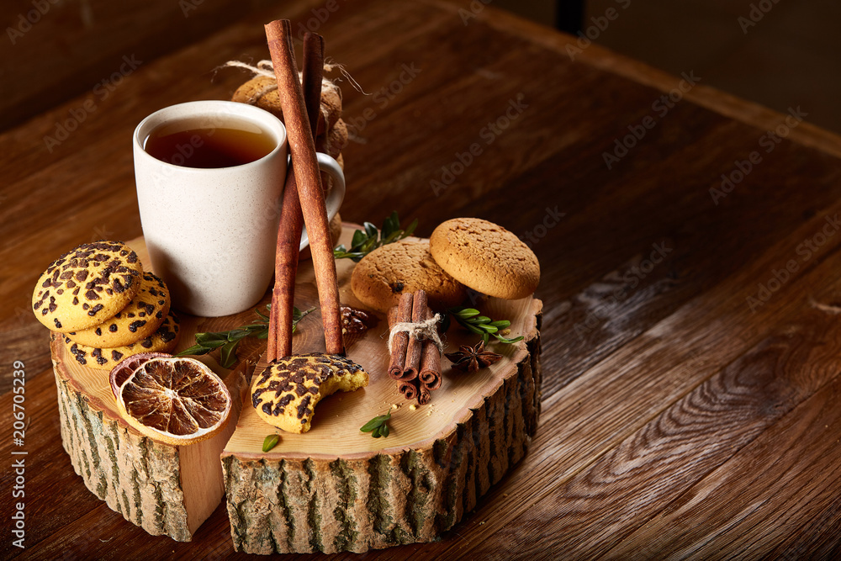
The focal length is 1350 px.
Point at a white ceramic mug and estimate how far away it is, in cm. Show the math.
Position in the image: (216, 212)
Opposite edges: (208, 316), (226, 101)
Size in pixels = sqrt((226 - 208)**2 + (316 - 101)**2) = 216 px
True size ~ 12.0 cm
Depth = focal length * true size / size in pixels = 1350 * 12.0 / 216 = 75.0 cm
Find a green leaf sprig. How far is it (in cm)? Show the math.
Position in the image: (235, 337)
Opposite edges: (177, 356), (314, 307)
Size in pixels = sqrt((314 - 177)**2 + (356 - 307)**2) = 145 px
True size ~ 8.2 cm
Depth = focal length * true size / size in pixels = 1350 * 8.2 / 145 = 76.3 cm
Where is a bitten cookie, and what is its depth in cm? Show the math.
Position in the image: (302, 388)
Opposite edges: (254, 407), (357, 364)
Size in pixels = sqrt((357 - 254)**2 + (407 - 364)**2) = 112 px
True size ~ 6.0 cm
Depth = focal length * true size / size in pixels = 1350 * 6.0 / 112 = 72.3 cm
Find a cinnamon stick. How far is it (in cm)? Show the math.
Position in the image: (308, 178)
Opposite edges: (277, 22), (341, 352)
Size in pixels = sqrt((341 - 277)**2 + (352 - 22)**2) = 336 px
True size ~ 18.3 cm
Depth = focal length * true size / size in pixels = 1350 * 18.3 / 336 = 73.5 cm
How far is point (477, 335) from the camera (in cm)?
78.3
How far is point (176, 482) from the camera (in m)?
0.744
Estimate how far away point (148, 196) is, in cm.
73.9
